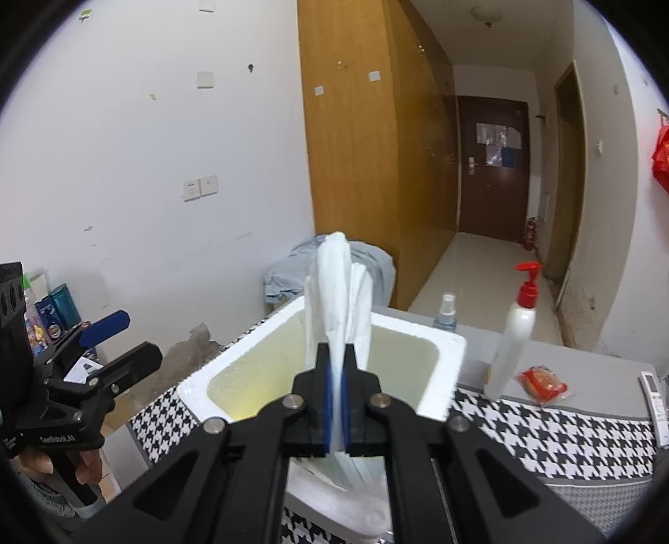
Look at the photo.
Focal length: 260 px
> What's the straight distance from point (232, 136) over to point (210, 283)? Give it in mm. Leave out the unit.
720
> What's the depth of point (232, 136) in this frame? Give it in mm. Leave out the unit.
1008
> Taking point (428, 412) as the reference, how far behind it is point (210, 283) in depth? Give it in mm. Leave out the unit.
985
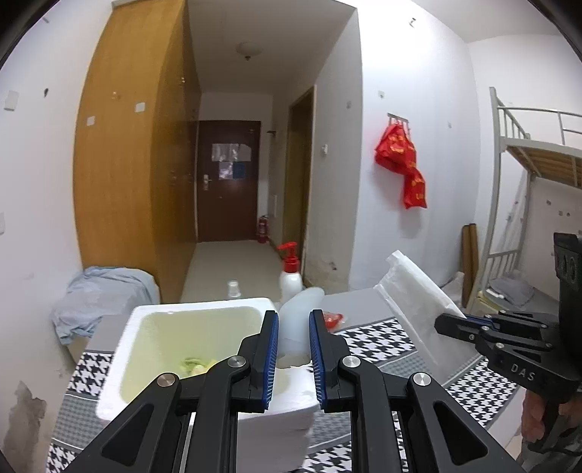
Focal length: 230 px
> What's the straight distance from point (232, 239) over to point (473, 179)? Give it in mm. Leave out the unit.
3651
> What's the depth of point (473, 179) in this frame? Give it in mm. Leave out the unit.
1802
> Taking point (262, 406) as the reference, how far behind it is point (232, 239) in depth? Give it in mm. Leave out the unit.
3884
